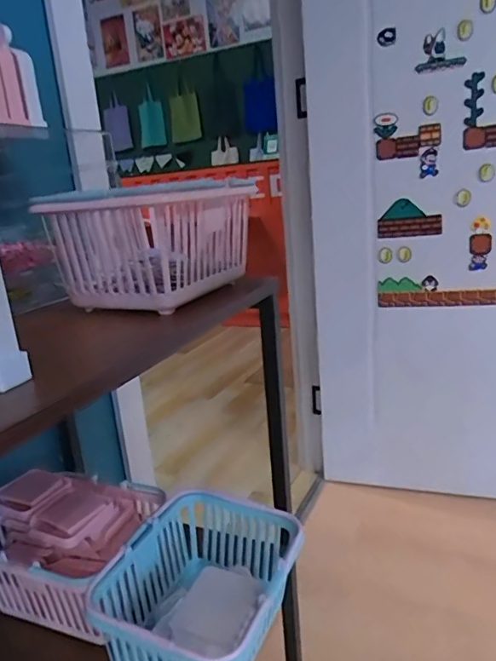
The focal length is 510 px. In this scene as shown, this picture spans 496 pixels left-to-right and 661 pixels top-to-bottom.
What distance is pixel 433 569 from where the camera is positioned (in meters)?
1.236

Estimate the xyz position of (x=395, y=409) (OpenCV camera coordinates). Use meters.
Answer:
(0.423, 0.225, 1.447)

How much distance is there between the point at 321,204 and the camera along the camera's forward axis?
1.258 m

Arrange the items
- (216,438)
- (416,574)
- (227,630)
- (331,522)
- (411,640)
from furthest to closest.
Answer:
(216,438)
(331,522)
(416,574)
(411,640)
(227,630)

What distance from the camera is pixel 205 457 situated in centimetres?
169.7

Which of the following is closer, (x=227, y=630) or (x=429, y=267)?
(x=227, y=630)

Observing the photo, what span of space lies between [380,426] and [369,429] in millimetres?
33

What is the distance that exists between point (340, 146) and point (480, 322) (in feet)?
1.952

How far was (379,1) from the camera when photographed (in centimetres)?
112.6

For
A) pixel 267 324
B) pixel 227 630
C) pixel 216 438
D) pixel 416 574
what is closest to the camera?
pixel 227 630

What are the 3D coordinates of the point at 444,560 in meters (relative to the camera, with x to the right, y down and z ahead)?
(0.489, 0.574, 1.259)

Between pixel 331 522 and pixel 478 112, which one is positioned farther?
pixel 331 522

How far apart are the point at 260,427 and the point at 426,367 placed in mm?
705

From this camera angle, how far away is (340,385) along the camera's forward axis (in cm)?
142.5

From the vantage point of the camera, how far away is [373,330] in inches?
54.46

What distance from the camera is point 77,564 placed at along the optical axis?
1.439 ft

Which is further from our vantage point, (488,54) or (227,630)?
(488,54)

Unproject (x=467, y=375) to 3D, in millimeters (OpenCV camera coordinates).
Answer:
(606, 124, 1397)

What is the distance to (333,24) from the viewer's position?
114.9 cm

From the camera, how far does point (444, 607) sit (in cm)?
113.6

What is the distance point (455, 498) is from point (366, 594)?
17.02 inches

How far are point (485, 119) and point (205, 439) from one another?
4.119 feet

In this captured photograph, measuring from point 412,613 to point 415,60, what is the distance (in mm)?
1244
